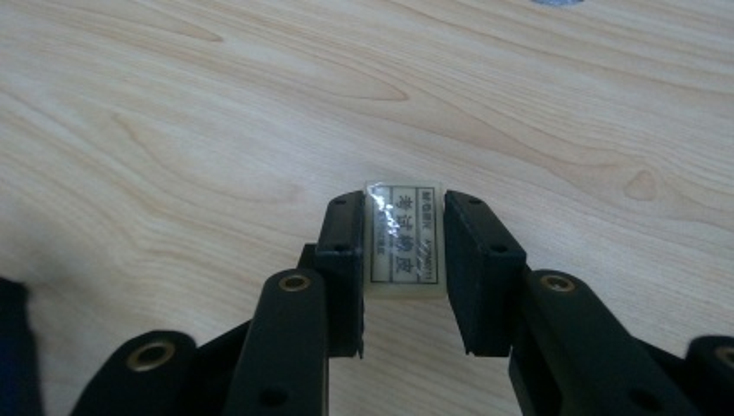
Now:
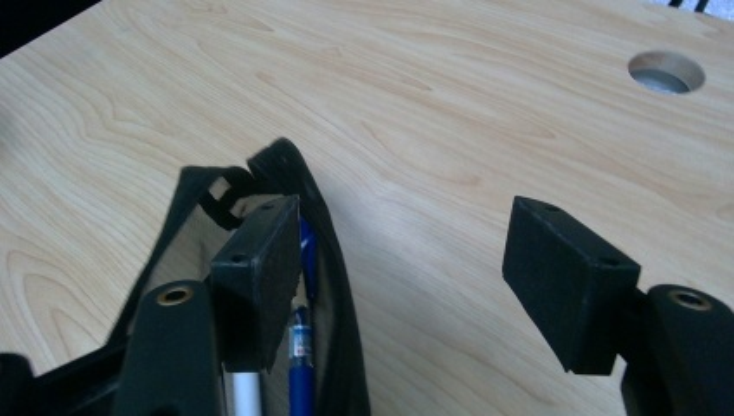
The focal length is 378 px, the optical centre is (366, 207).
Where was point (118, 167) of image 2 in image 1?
out of view
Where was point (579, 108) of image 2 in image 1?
[439, 44]
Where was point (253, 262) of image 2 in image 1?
on the gripper
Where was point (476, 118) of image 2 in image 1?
[292, 82]
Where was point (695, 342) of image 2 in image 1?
on the gripper
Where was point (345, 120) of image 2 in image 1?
[84, 115]
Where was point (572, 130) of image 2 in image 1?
[431, 83]
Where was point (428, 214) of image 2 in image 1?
[222, 266]
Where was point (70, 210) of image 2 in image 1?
out of view
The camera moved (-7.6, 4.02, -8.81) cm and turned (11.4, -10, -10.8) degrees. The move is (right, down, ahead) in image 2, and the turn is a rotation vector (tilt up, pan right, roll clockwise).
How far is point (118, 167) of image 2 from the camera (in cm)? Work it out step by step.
Same point in image 1: out of view, so can't triangulate
Estimated depth ~ 29.0 cm
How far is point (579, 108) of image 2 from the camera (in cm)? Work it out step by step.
Same point in image 1: (439, 44)
Lens distortion: small
Corrected for the turn = (439, 44) rotated by (-11.4, 10, 10.8) degrees = (526, 143)
Shift in x = 526 - 579 = -53 px
Pixels from centre = 526 - 366 = 160 px
Depth = (focal length * move right - pixels from centre * move ahead) / shift = (378 * (-7.6) - 160 * (-8.81)) / (-53) = (-2872.8 - (-1409.6)) / (-53) = -1463.2 / (-53) = 27.6 cm
